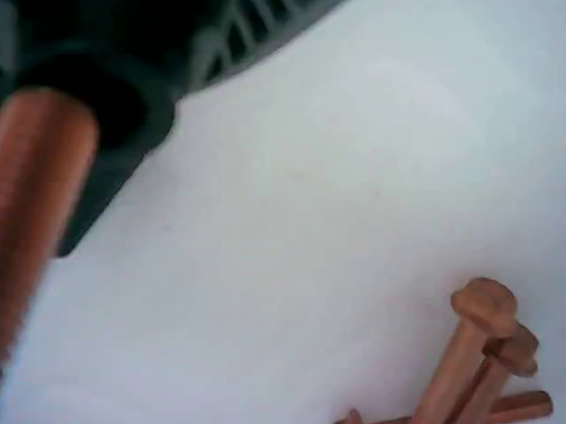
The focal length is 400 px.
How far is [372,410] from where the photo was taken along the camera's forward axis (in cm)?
16.1

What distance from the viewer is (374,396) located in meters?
0.161

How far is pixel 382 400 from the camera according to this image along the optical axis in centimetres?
16.1

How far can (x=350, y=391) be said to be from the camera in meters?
0.162
